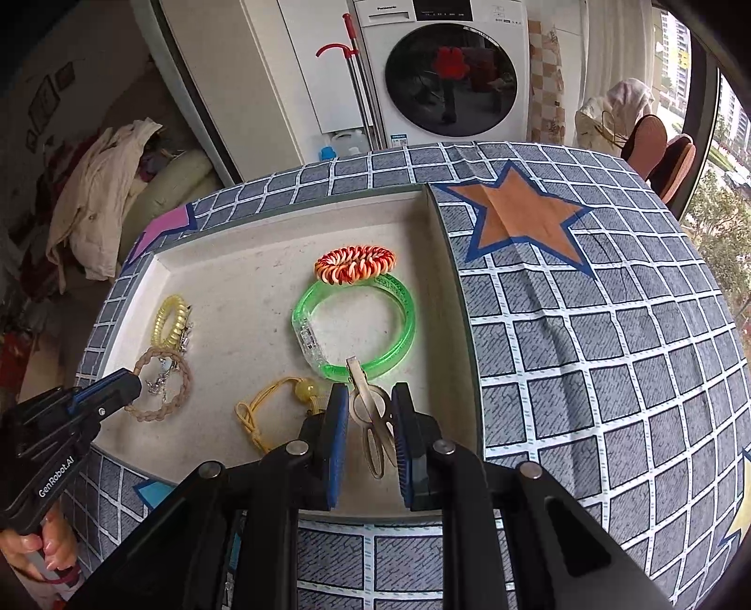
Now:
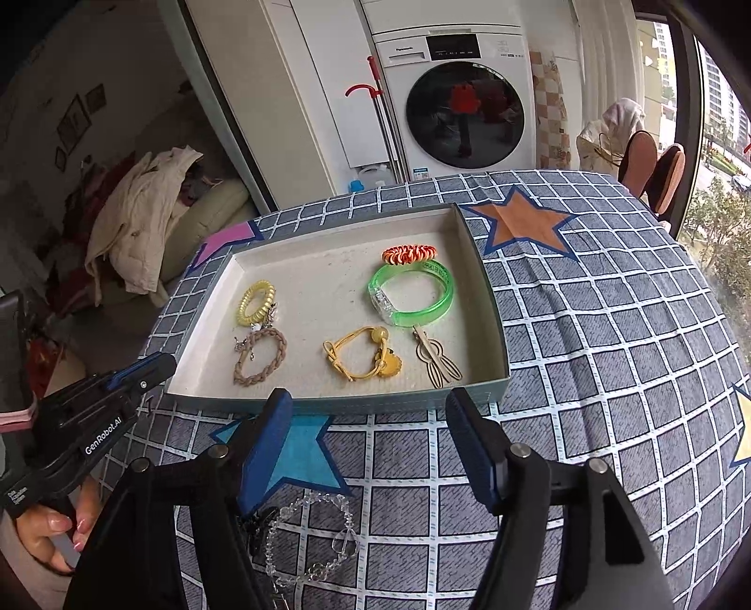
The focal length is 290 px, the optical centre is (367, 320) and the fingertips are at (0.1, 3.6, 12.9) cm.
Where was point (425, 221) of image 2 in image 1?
[386, 208]
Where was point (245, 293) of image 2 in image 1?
[160, 309]
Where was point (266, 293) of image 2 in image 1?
[177, 314]
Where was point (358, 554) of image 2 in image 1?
out of view
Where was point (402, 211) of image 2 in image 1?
[356, 194]
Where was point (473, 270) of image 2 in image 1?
[447, 286]
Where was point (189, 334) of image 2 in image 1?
[108, 354]
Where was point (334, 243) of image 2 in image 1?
[269, 237]
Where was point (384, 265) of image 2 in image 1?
[318, 280]
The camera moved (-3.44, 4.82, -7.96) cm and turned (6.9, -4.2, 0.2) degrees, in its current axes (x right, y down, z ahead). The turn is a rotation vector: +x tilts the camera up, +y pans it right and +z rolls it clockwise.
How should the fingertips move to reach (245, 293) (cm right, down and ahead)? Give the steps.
Match in image 1: (160, 309)
Lens distortion: too large to triangulate
Estimated depth: about 30.6 cm
Right of the camera: about -13.8 cm
Down from the camera: about -3.1 cm
Offset = (right, down, depth) - fingertips = (-13.8, -3.1, 30.6) - (0.1, 3.6, 12.9) = (-13.9, -6.7, 17.7) cm
Between the fingers? no
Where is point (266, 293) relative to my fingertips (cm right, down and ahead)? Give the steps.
Match in image 1: (177, 314)
Lens distortion: too large to triangulate
Estimated depth: about 28.6 cm
Right of the camera: about -10.5 cm
Down from the camera: about -2.7 cm
Offset = (right, down, depth) - fingertips = (-10.5, -2.7, 28.6) - (0.1, 3.6, 12.9) = (-10.6, -6.3, 15.7) cm
Between the fingers? no
